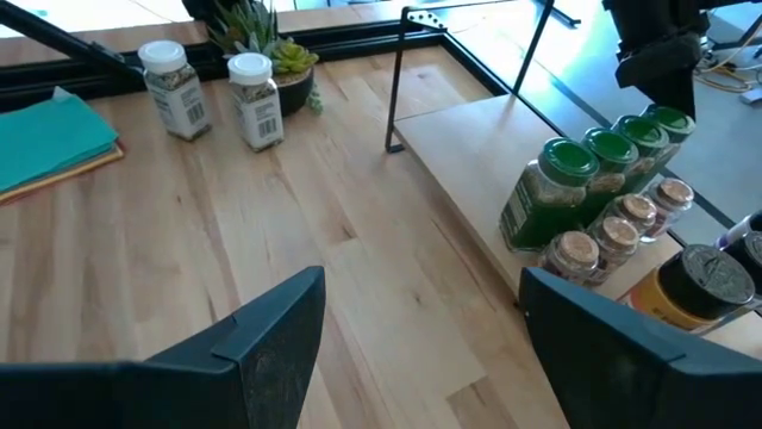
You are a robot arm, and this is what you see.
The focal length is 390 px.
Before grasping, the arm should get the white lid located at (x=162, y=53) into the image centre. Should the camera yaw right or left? left
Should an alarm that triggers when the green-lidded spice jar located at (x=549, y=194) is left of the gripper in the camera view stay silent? yes
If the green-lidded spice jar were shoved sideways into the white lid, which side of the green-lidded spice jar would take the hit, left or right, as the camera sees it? left
